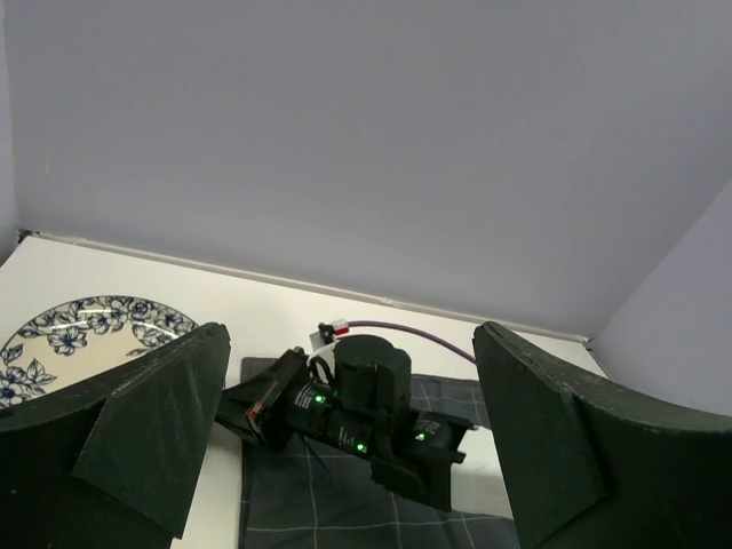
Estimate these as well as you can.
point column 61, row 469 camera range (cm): 7.0
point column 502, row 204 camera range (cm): 80.3
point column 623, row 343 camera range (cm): 100.8
